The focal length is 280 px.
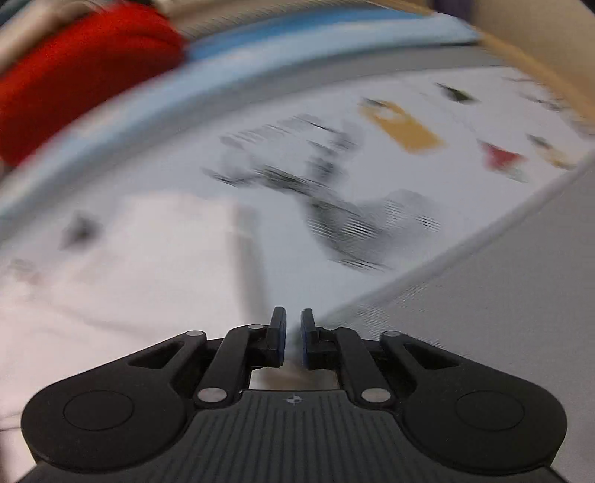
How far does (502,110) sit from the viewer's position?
1.138 ft

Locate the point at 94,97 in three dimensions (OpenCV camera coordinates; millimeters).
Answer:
(-460, -350, 439)

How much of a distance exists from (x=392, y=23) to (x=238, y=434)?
816 mm

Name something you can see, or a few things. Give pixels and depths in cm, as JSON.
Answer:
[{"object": "printed sheet", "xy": [372, 178], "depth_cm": 28.5}, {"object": "white garment", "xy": [123, 268], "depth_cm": 26.5}]

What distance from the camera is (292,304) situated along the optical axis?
0.224m

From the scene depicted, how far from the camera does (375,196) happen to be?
0.893 feet

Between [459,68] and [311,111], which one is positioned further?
[459,68]

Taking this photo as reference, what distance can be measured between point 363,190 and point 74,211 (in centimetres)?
42.2

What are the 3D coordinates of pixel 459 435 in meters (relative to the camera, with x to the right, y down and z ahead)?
(0.033, 0.037, 0.039)

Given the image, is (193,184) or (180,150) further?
(180,150)

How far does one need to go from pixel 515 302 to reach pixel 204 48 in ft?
2.896

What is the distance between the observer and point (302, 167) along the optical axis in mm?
304

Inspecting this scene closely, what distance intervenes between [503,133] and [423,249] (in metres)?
0.285

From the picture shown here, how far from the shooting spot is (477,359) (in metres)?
0.177

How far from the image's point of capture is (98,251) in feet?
0.926

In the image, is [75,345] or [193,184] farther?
[193,184]

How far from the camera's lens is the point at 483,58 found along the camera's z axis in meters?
0.474

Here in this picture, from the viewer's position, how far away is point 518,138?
0.307 meters
